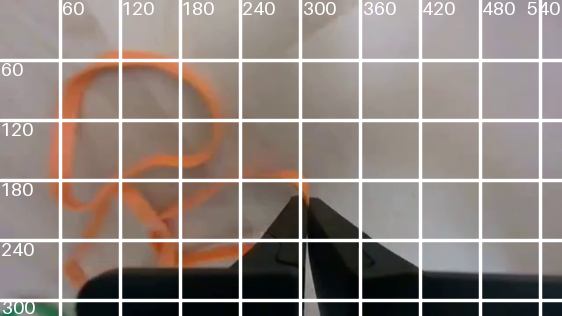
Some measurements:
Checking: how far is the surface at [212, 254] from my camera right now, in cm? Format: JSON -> {"answer_cm": 12.7}
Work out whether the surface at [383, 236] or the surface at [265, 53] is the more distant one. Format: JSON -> {"answer": "surface at [383, 236]"}
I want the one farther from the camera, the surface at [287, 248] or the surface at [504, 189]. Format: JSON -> {"answer": "surface at [504, 189]"}
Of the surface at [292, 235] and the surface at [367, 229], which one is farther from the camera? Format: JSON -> {"answer": "surface at [367, 229]"}
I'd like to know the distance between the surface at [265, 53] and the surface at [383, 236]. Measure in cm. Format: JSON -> {"answer_cm": 8.7}
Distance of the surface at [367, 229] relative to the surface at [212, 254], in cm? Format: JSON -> {"answer_cm": 6.8}
